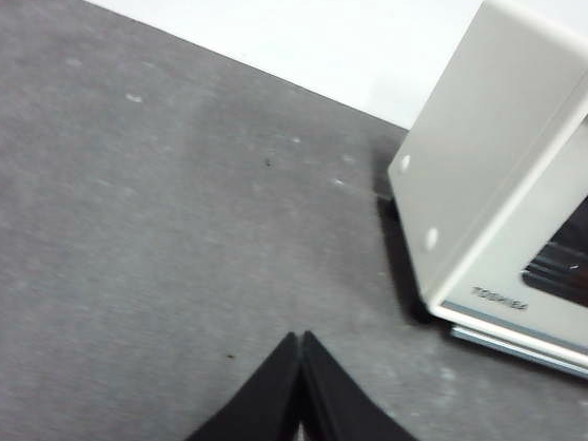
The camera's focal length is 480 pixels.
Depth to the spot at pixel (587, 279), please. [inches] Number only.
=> 11.9
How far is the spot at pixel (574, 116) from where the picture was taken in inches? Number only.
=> 9.6
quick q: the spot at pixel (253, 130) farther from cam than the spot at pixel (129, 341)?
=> Yes.
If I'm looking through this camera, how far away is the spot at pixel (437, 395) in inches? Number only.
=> 11.8
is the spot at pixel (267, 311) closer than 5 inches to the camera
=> No.
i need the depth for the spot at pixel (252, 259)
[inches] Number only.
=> 13.4
